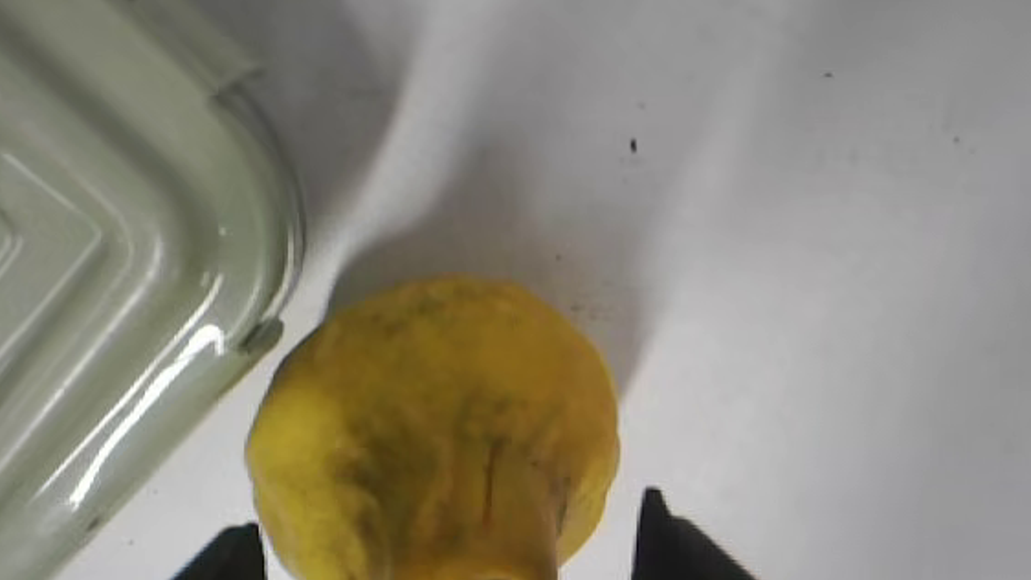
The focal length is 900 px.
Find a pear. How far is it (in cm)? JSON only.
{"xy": [415, 457], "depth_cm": 14.3}
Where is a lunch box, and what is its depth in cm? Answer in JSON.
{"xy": [30, 290], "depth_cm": 14.4}
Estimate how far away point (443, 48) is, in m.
0.18
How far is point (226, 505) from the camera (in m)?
0.23
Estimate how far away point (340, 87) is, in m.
0.19
